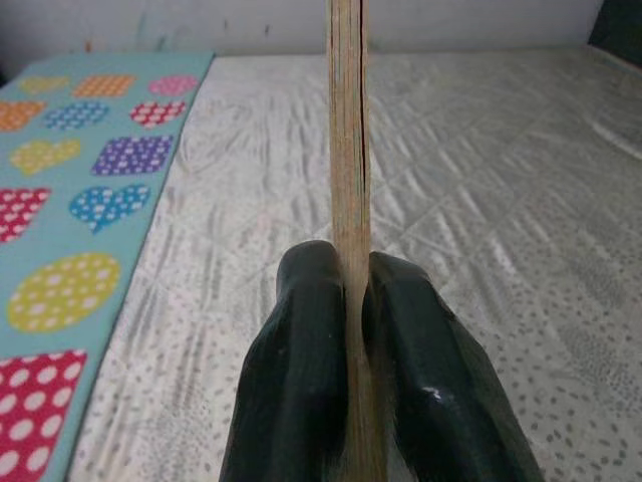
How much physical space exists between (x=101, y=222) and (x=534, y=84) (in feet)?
3.389

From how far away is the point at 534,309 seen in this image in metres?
0.494

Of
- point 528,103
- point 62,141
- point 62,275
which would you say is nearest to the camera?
point 62,275

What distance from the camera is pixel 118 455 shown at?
371 millimetres

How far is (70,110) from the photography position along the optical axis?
89.3 centimetres

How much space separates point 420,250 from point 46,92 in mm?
928

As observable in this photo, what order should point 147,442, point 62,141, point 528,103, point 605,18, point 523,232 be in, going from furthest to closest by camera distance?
point 605,18, point 528,103, point 62,141, point 523,232, point 147,442

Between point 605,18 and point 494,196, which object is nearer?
point 494,196

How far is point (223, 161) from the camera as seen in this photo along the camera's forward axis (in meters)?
0.754

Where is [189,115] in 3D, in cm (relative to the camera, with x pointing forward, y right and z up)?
(89.6, -29.0, 27.3)

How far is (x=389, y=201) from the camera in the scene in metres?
0.659

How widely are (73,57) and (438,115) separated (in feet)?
3.195

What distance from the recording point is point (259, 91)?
99.2 centimetres

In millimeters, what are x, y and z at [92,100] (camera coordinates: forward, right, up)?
(933, -519, 319)

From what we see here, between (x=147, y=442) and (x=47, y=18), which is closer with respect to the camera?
(x=147, y=442)

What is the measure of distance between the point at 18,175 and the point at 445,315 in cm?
85.3

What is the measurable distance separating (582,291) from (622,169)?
374 millimetres

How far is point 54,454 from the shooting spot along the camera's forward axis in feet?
1.215

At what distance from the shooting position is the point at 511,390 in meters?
0.415

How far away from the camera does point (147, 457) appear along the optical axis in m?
0.370

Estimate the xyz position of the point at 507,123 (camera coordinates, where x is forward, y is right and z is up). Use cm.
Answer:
(88.2, 39.3, 25.5)

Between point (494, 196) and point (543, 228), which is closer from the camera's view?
point (543, 228)

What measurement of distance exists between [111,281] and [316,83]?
0.718 metres
